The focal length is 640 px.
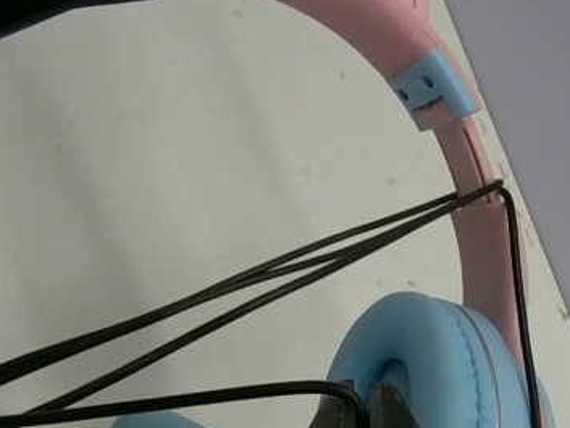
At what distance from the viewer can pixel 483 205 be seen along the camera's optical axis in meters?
0.200

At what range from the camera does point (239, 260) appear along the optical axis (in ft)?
1.476

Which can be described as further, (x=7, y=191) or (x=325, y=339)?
(x=325, y=339)

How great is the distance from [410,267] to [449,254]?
0.156ft

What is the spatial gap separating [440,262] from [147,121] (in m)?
0.264

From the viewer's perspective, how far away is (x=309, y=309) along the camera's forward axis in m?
0.466

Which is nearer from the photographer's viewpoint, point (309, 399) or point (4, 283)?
point (4, 283)

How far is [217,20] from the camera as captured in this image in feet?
1.628

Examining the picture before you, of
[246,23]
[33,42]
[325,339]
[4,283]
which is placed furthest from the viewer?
[246,23]

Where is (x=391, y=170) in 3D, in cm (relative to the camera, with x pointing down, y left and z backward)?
(-3.7, -9.2, -54.3)

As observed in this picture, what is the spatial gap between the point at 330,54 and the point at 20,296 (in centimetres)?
30.8

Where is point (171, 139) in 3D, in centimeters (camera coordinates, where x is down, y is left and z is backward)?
(-4.9, 7.5, -45.1)

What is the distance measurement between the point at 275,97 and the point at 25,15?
1.184 ft

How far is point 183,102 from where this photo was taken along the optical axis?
1.520 ft

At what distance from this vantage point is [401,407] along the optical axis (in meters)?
0.112

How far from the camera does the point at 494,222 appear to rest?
19.8cm

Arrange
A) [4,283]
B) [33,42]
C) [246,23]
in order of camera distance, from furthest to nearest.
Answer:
[246,23] → [33,42] → [4,283]

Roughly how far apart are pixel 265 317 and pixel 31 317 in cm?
14.9

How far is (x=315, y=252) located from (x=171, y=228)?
0.110 metres

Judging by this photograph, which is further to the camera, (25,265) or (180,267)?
(180,267)

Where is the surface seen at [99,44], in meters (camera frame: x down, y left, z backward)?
(-0.109, 0.119, -0.445)

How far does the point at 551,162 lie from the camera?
58.5cm

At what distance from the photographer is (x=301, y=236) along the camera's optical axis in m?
0.480
